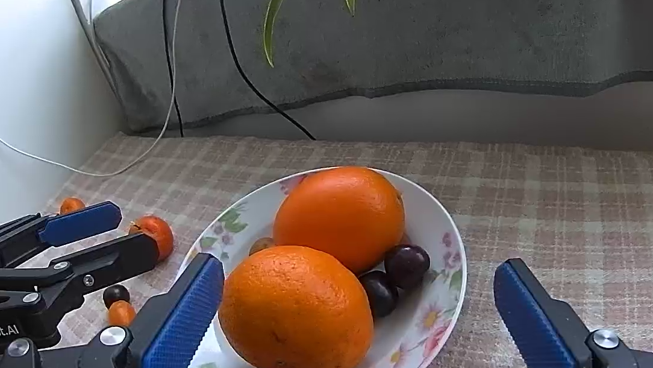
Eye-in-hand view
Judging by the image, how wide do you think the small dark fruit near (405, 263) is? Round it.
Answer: 2 cm
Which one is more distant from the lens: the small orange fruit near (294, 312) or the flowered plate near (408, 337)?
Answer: the flowered plate
